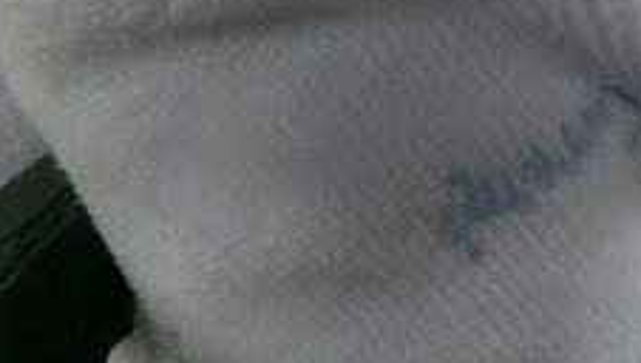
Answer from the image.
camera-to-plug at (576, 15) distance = Not in this picture.
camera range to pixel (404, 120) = 6 cm.
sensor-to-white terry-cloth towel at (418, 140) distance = 6 cm.
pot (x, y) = No pot in this image.
